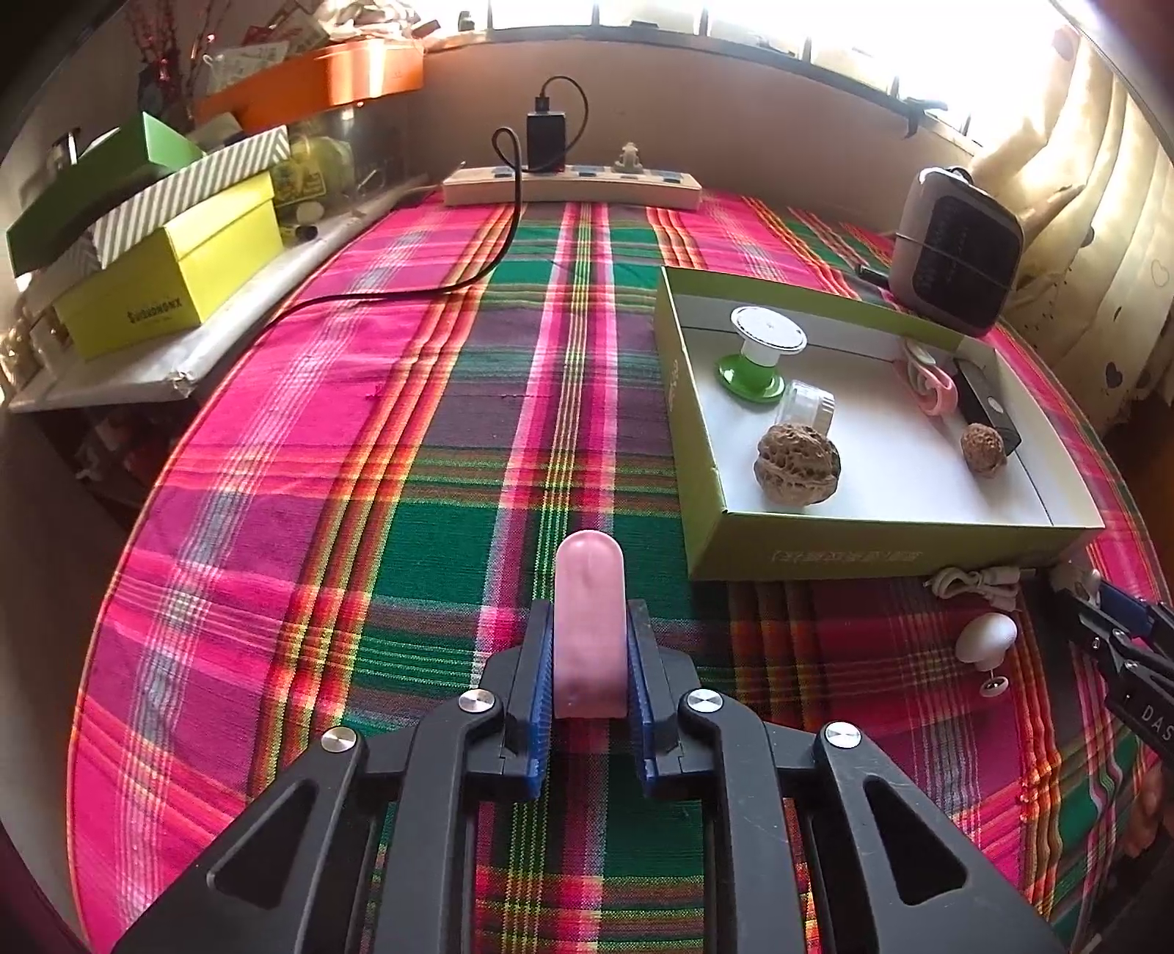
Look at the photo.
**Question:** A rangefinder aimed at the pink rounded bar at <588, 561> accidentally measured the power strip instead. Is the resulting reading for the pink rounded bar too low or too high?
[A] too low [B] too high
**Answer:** [B] too high

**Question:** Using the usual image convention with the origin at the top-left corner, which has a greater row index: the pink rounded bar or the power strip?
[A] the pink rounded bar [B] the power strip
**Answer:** [A] the pink rounded bar

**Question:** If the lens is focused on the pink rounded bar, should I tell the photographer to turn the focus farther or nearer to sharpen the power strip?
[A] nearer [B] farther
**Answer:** [B] farther

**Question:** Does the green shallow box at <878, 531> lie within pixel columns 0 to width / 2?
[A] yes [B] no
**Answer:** [B] no

